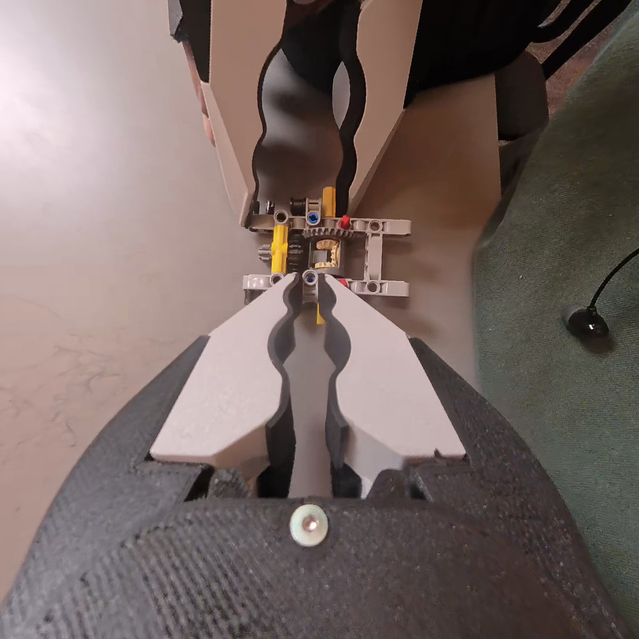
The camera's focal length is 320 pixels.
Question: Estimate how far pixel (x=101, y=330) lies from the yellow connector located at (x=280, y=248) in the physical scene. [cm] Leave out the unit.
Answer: 9.8

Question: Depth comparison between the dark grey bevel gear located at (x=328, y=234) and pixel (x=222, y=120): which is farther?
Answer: dark grey bevel gear located at (x=328, y=234)

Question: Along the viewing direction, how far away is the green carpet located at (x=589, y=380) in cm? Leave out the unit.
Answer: 14.9

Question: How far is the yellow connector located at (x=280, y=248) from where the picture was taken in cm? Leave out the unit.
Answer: 15.6

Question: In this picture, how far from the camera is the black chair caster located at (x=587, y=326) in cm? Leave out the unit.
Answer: 14.6

